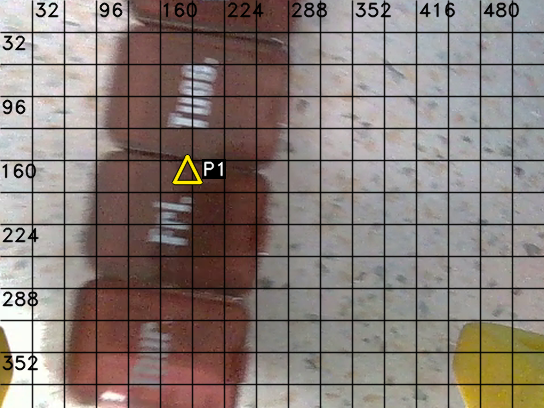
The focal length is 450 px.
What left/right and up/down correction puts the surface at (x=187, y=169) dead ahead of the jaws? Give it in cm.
1.0 centimeters to the left; 3.1 centimeters up
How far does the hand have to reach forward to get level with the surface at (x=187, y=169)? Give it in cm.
2.2 centimeters
